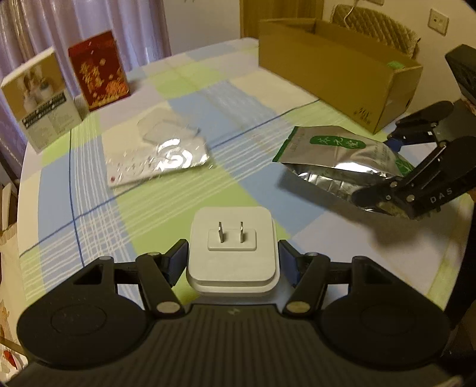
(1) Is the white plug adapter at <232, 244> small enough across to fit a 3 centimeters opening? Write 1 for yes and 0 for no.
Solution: 0
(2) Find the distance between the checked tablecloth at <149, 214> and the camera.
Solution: 25.2 centimeters
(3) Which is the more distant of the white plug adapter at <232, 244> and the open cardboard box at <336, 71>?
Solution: the open cardboard box
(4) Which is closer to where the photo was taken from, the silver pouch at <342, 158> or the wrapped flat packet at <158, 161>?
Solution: the silver pouch
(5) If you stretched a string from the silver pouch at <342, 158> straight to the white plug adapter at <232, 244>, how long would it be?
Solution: 14.2 centimeters
